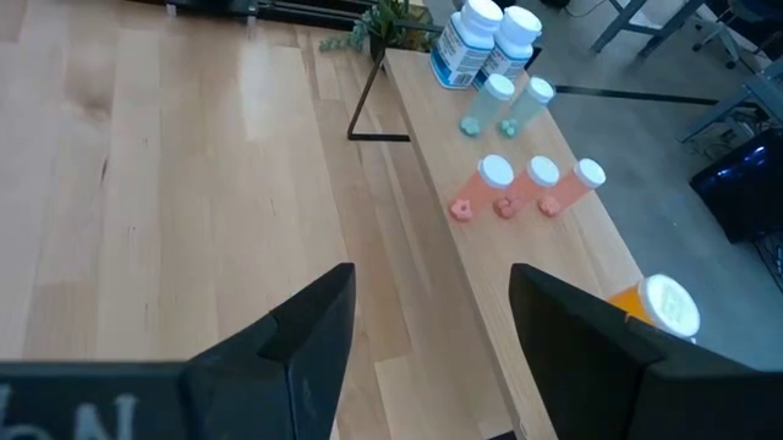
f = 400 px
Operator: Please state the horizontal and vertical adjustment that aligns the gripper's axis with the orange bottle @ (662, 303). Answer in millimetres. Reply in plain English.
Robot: The alignment correction needed for the orange bottle @ (662, 303) in the end effector's frame is 179 millimetres right and 98 millimetres down.
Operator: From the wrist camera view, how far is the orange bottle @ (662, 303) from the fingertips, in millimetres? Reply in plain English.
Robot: Measured at the fingertips, my distance to the orange bottle @ (662, 303) is 246 millimetres.
